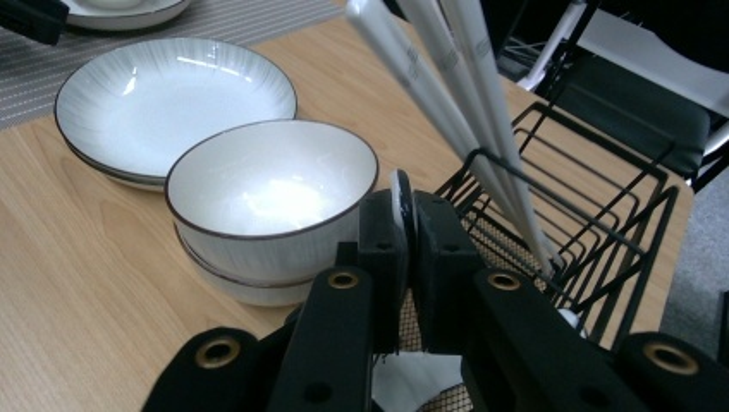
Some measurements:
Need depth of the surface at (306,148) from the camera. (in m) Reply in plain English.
The surface at (306,148) sits about 0.249 m away.

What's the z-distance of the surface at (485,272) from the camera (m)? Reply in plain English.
About 0.074 m.

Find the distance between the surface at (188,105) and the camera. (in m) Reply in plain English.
Roughly 0.341 m from the viewpoint.

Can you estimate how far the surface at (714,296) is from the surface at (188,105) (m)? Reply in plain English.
1.537 m

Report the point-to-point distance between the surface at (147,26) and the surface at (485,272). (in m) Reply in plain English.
I'd say 0.473 m.

